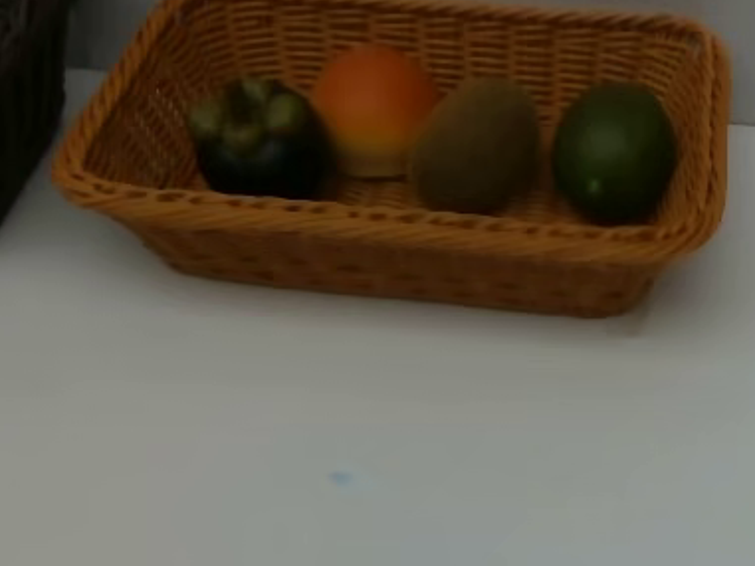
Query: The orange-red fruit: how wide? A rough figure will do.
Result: Maybe 6 centimeters.
